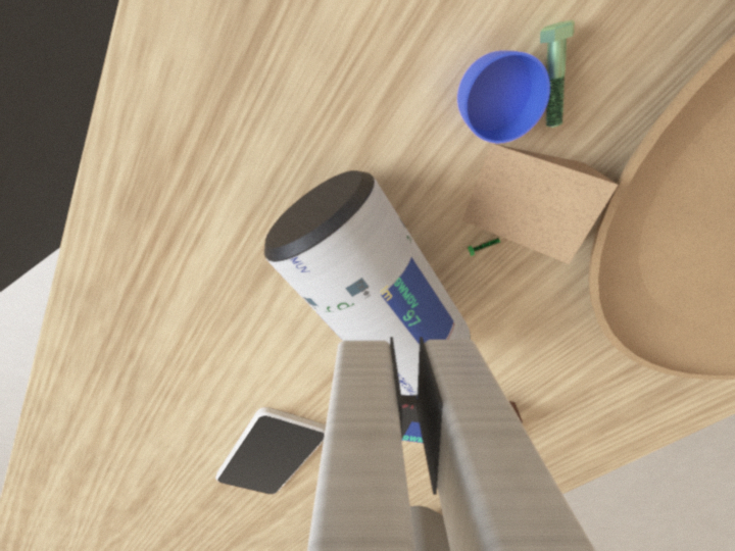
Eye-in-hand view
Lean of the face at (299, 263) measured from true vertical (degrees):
74
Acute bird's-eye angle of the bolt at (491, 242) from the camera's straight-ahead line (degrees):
65
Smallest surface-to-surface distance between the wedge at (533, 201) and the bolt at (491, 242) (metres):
0.005
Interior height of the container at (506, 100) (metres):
0.017
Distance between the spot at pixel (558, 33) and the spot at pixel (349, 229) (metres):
0.122
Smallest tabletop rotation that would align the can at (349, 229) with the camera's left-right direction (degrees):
58
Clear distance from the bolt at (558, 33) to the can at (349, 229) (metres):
0.086
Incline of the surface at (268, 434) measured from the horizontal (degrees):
0
